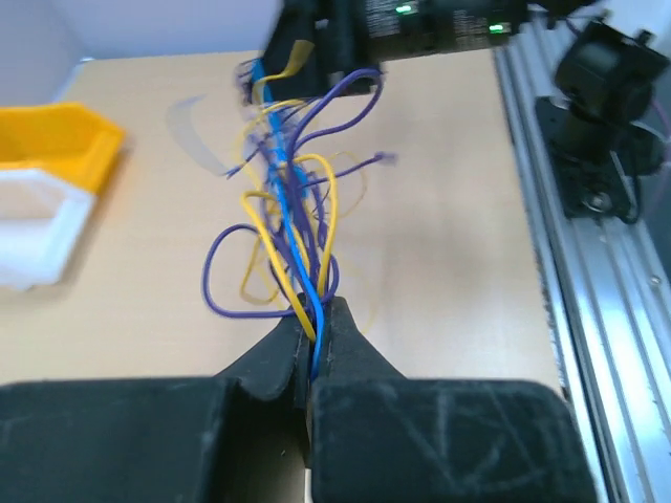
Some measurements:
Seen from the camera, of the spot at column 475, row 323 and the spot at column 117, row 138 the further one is the spot at column 117, row 138.
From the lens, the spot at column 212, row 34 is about 71.0 centimetres away.
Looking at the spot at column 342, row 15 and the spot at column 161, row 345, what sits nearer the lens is the spot at column 342, row 15.
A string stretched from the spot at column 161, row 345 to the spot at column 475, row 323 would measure 31.3 centimetres.
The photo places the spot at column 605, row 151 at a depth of 45.5 centimetres.
